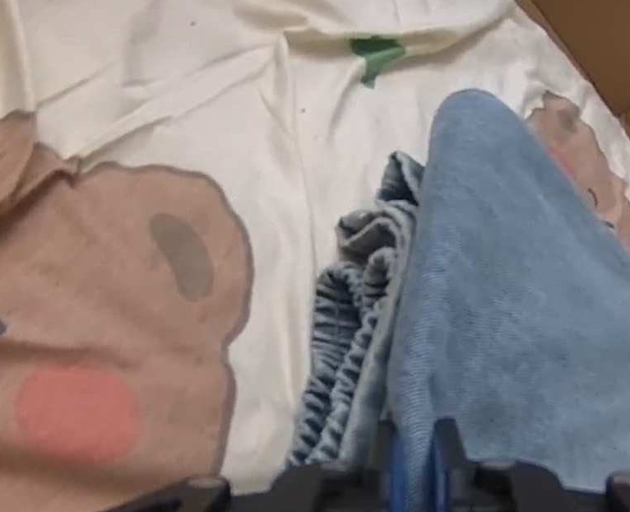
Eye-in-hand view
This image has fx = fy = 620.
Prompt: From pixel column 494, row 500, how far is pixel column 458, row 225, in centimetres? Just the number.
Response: 11.1

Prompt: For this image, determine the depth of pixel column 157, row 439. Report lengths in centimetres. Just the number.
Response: 17.7

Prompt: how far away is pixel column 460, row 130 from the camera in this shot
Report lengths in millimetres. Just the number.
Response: 213

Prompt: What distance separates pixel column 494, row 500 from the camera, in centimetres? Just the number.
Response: 9.1

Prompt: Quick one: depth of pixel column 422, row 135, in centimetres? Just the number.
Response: 34.1

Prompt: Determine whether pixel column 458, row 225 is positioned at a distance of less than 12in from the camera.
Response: yes

